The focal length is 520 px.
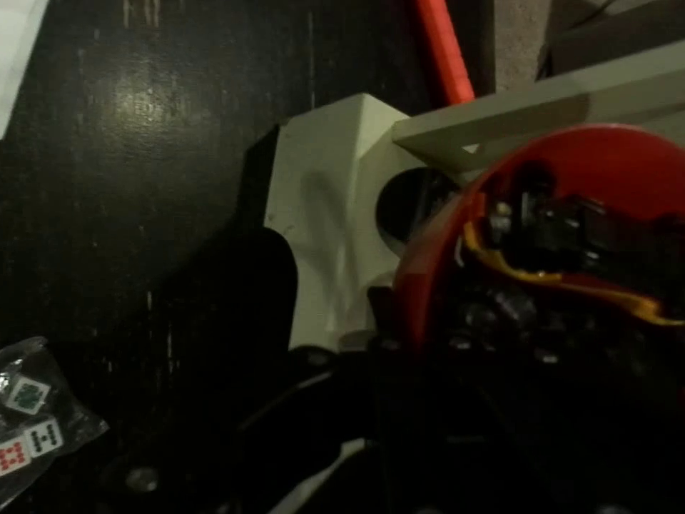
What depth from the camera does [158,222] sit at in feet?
1.037

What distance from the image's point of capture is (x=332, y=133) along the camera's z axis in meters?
0.326

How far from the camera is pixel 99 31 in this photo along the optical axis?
29.1 cm

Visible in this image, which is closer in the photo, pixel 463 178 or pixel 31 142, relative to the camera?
pixel 31 142

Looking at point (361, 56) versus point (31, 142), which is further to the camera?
point (361, 56)

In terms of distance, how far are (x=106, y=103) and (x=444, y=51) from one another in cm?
29.3

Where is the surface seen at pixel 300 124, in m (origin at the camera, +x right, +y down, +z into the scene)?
(-0.029, -0.090, 0.356)

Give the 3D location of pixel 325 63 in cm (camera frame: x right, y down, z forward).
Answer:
(-1.4, -14.9, 40.4)

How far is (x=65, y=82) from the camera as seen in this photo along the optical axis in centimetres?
27.9

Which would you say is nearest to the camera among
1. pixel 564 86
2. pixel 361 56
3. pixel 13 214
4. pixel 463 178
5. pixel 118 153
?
pixel 564 86

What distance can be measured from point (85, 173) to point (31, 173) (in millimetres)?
28

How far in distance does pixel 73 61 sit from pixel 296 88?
156 mm

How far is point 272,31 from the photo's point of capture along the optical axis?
0.372 metres

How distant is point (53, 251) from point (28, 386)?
7.2 centimetres

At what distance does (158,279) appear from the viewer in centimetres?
31.6

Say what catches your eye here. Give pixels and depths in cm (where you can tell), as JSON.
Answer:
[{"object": "yellow strip", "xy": [579, 284]}, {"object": "red bowl", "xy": [635, 168]}, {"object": "black tabletop", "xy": [128, 185], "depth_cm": 30.3}]

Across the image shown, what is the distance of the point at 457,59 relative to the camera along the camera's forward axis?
468 millimetres

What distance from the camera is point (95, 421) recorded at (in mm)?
287
